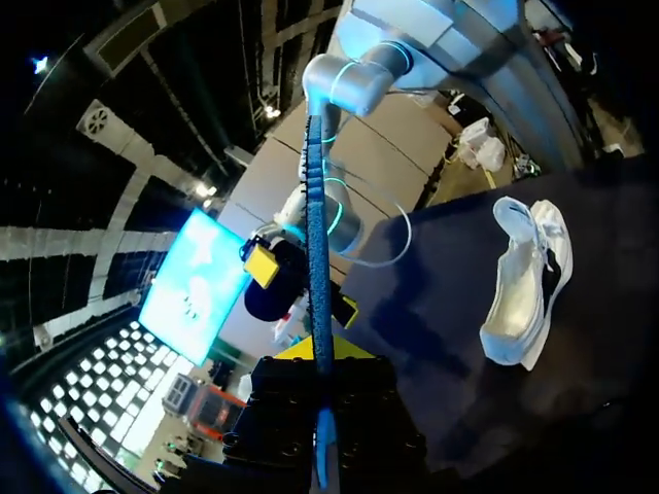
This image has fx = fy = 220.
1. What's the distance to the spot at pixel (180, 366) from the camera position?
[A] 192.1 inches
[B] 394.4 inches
[A]
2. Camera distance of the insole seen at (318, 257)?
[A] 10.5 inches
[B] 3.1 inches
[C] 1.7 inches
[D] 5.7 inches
[B]
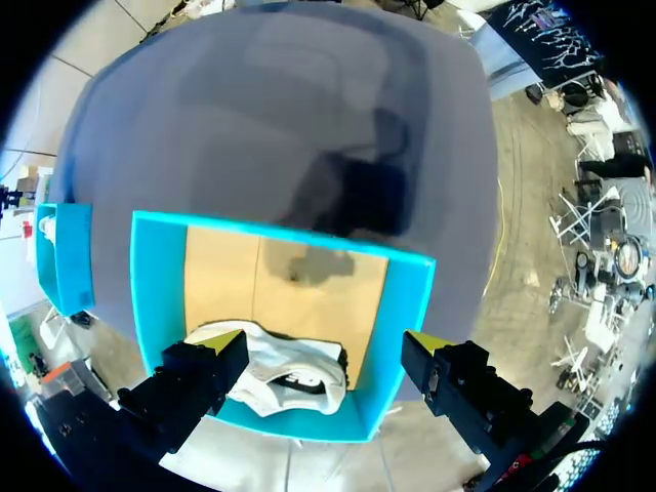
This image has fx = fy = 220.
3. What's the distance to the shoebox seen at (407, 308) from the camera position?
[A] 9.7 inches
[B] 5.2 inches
[A]
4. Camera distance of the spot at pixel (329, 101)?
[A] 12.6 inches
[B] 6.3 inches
[A]
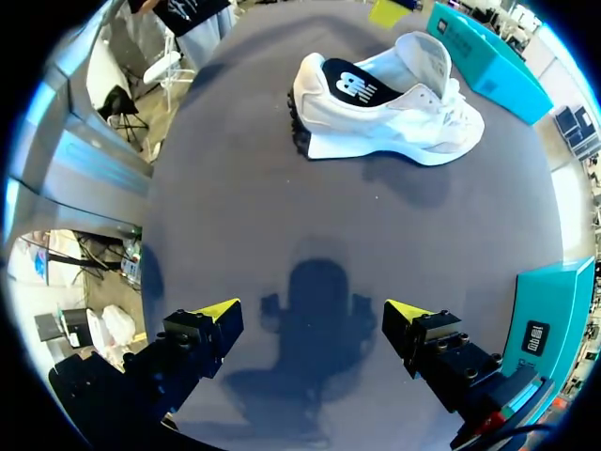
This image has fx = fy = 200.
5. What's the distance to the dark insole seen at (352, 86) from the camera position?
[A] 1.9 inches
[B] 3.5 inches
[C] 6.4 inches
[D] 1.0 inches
[C]
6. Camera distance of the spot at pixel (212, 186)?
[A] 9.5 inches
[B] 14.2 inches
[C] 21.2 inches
[A]
